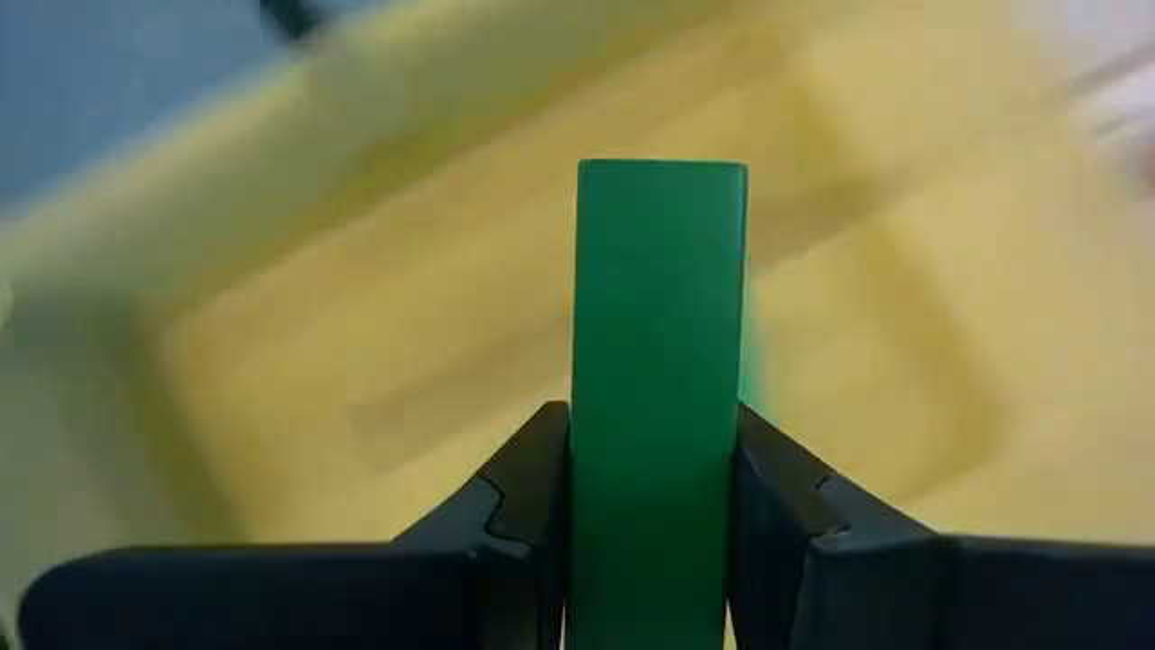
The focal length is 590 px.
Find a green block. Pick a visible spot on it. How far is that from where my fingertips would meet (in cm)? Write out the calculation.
Where the fingertips would meet: at (635, 432), depth ≈ 11.0 cm
Green block: at (659, 206), depth ≈ 7.9 cm
Ahead = object depth - fingertip depth = 7.9 - 11.0 = -3.1 cm
Right of the fingertips ≈ 0.0 cm
Down from the fingertips ≈ -3.6 cm
Distance = sqrt(ahead^2 + right^2 + down^2) = sqrt((-3.1)^2 + 0.0^2 + (-3.6)^2) = 4.8 cm
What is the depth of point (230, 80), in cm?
19.9
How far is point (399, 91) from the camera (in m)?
0.167
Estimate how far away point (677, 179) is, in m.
0.078
